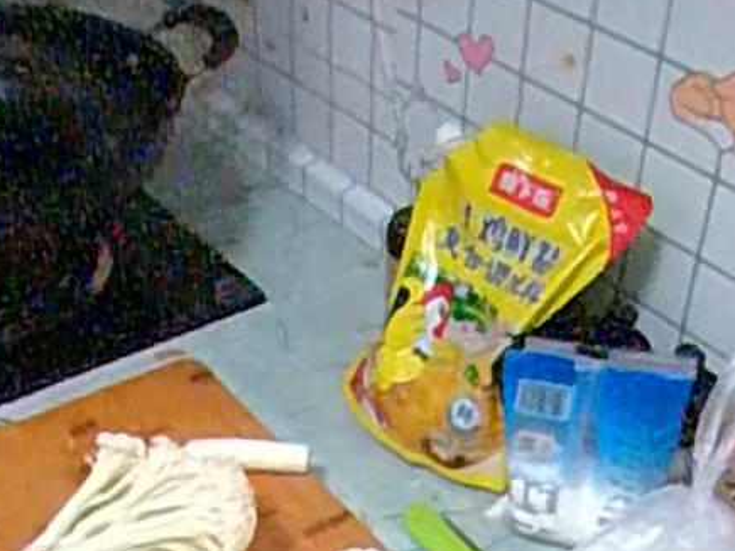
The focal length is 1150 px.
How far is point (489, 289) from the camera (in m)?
0.792
